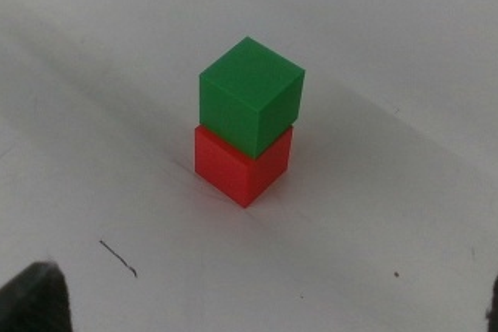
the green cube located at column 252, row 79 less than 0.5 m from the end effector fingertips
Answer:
Yep.
